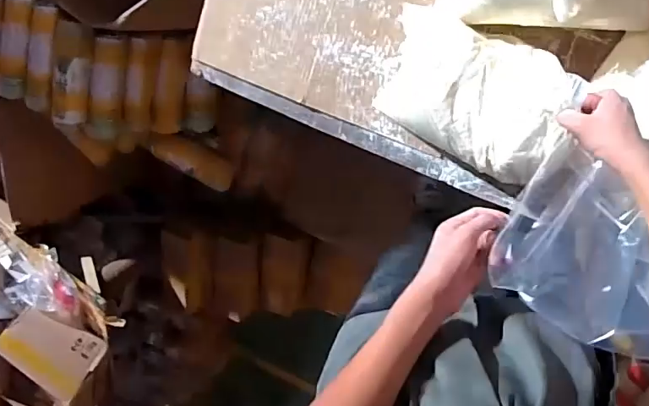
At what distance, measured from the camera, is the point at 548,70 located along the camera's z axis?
20.80 inches

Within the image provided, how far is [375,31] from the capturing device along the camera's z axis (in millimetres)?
710

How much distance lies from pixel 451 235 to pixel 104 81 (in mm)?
875

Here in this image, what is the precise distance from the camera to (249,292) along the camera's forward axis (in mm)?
1615

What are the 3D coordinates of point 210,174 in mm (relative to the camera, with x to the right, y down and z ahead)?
(-304, -68, 1360)

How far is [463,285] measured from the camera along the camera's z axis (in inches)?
20.24

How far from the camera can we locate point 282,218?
169.9 cm

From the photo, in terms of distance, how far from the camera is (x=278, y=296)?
166.9 cm

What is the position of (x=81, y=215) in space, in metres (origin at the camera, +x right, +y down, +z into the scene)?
(-0.750, 0.057, 1.473)

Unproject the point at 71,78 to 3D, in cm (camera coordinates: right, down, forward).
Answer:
(-56.4, -24.3, 101.8)

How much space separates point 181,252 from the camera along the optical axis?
1.51m

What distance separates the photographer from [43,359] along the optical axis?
109.4 centimetres

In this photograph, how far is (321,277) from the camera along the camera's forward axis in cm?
174.7
